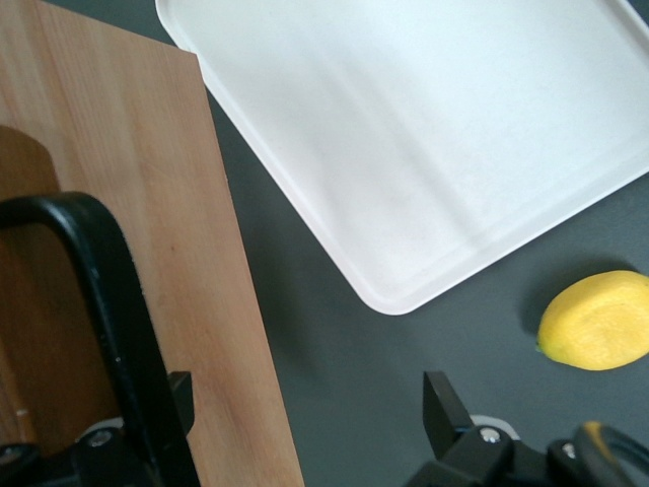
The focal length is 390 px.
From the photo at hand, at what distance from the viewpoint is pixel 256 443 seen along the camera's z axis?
19.1 centimetres

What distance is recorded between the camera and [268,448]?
199 millimetres

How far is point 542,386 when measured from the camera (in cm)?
32.2

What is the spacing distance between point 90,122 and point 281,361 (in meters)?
0.33

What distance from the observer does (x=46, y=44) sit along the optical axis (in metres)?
0.14

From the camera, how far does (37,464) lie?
0.302 feet

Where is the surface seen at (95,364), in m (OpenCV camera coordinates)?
(-0.076, 0.040, 0.127)

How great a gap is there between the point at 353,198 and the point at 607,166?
189 mm

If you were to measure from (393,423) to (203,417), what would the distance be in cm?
26.9

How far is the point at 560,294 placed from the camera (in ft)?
0.95

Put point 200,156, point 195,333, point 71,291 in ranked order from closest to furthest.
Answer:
point 71,291 < point 195,333 < point 200,156

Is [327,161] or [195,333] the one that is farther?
[327,161]

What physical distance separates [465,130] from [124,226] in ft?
0.82

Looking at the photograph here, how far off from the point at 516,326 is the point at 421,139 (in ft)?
0.56

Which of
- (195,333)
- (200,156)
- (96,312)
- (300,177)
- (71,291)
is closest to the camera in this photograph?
(96,312)

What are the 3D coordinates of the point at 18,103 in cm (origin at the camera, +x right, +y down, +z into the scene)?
(-10.0, -4.5, 12.5)

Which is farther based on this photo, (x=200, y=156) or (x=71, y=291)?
(x=200, y=156)

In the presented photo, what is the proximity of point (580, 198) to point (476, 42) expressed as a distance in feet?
0.45

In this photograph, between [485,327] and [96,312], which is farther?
[485,327]

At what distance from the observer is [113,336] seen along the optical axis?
0.10 metres

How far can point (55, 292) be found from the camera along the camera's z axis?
0.12 meters

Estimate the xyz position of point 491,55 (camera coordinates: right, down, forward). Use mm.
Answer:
(117, -136, 280)

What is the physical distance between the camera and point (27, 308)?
0.377ft
